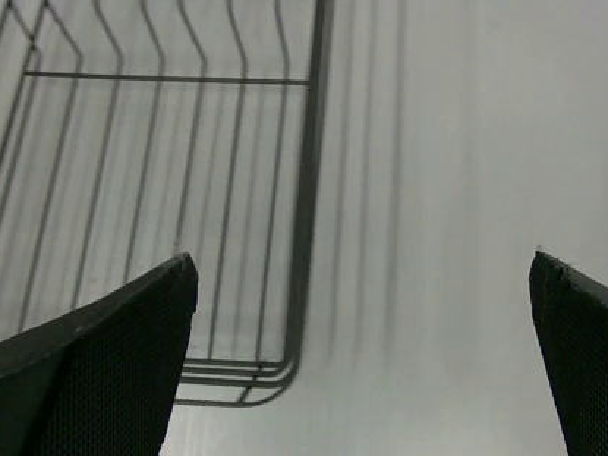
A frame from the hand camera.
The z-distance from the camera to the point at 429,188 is 39.2 cm.
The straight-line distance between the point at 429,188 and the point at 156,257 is 19.2 cm.
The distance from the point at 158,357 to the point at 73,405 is 3.5 cm.
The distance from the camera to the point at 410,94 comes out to 41.1 cm.
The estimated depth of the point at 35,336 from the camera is 10.0 cm.
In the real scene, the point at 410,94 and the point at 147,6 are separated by 21.9 cm, point to point.
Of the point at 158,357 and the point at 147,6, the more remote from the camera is the point at 147,6.
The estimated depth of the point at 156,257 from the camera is 39.8 cm.
